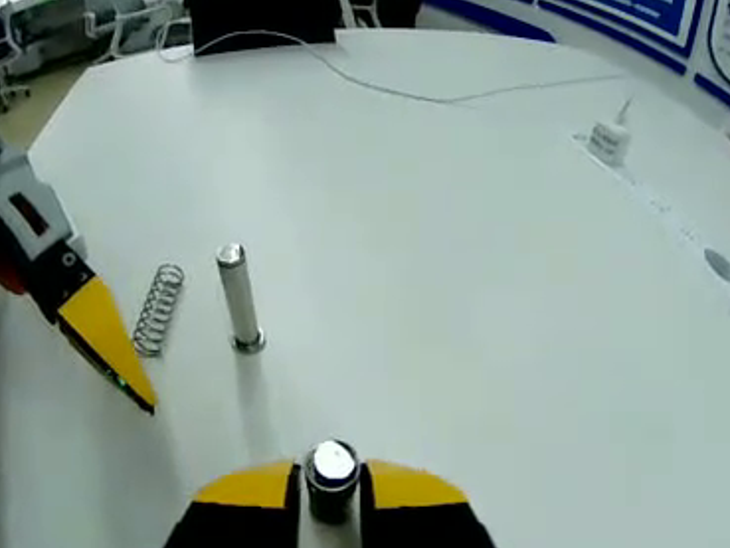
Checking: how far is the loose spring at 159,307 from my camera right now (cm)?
20.1 cm.
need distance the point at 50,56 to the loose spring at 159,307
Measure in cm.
473.8 cm.
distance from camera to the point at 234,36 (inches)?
21.3 in.
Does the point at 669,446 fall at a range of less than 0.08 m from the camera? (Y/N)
N.
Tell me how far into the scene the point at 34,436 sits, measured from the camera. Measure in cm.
13.9 cm.
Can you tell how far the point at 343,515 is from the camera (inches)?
5.4 in.
